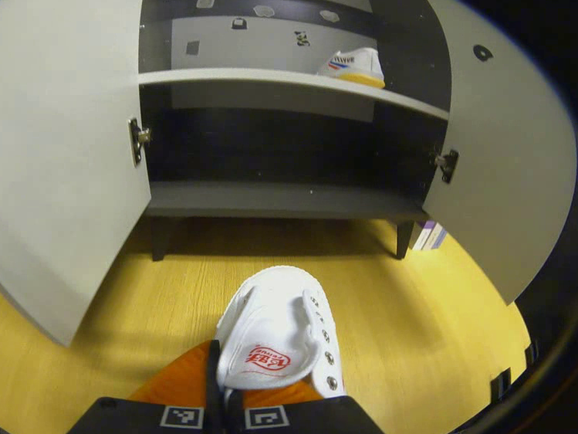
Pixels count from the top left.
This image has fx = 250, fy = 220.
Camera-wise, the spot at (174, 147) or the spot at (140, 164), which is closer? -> I'd say the spot at (140, 164).
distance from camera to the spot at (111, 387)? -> Its depth is about 167 mm.
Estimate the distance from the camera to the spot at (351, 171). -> Roughly 531 mm.
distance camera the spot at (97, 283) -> Depth: 166 mm.
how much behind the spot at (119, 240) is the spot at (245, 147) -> The spot at (245, 147) is 347 mm farther back.
